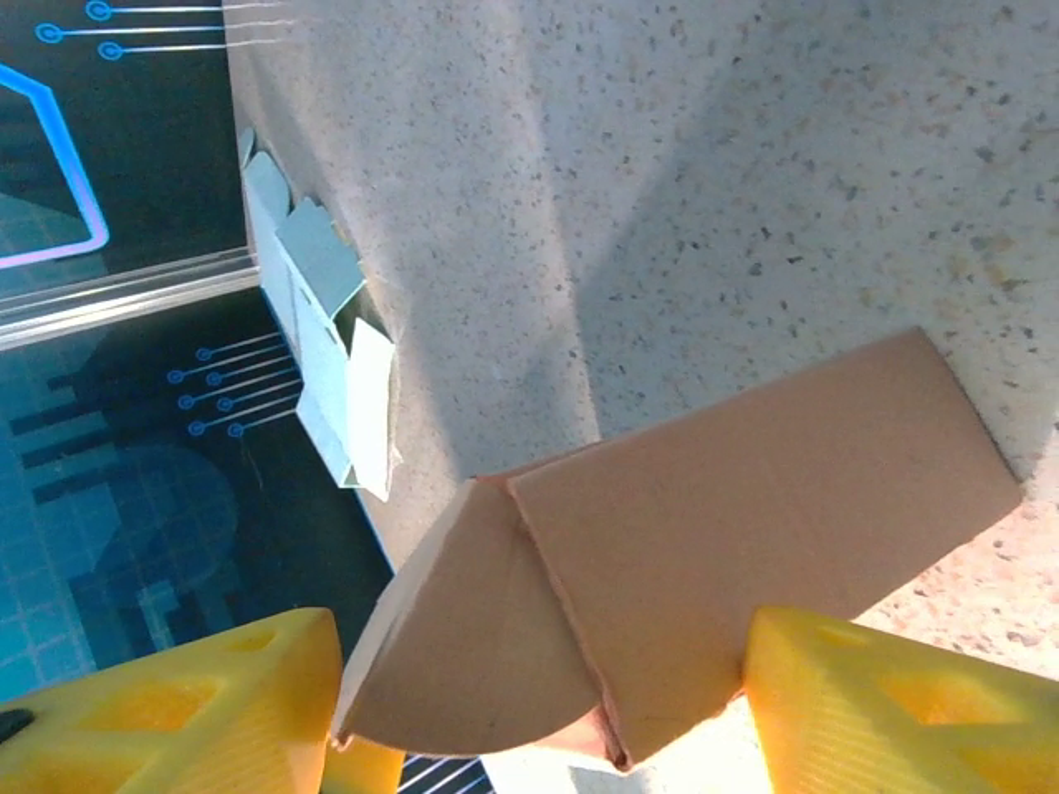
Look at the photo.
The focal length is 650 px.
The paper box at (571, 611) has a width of 43 mm.
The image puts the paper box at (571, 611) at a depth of 92 mm.
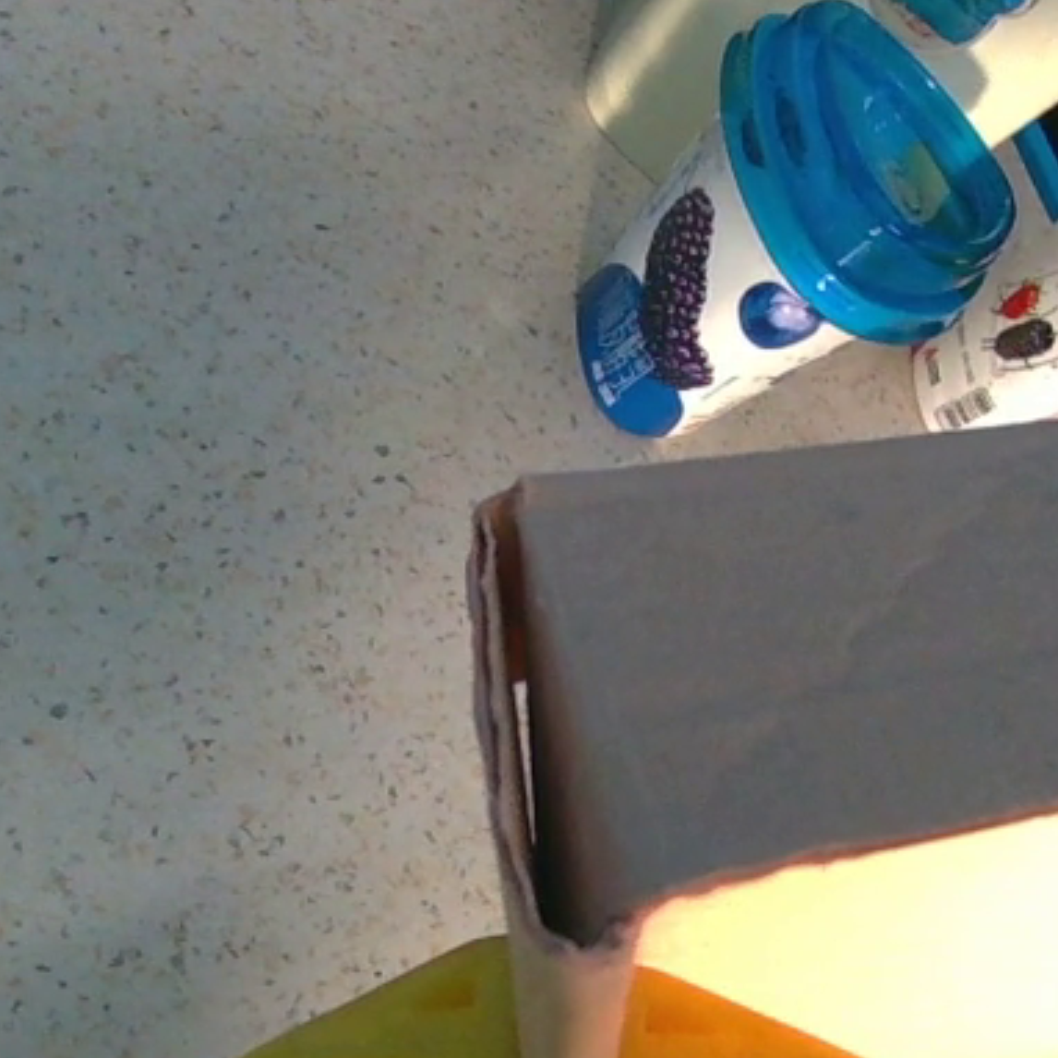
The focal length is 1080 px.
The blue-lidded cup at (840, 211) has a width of 85 mm.
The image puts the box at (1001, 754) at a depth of 56 mm.
